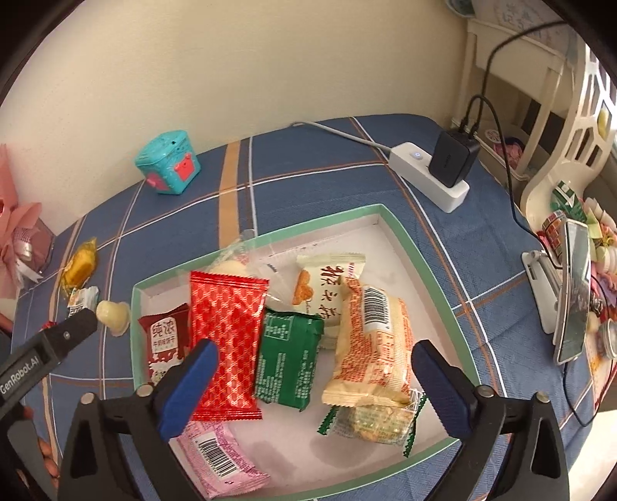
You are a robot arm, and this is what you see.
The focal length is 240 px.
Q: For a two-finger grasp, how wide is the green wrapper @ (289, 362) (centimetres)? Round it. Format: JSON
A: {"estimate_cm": 4}
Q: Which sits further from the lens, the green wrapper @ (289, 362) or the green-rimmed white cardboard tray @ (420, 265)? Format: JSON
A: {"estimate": "green-rimmed white cardboard tray"}
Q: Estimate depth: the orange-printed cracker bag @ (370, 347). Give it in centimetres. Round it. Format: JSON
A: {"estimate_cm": 14}
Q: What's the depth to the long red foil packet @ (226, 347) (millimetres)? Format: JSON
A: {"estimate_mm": 161}
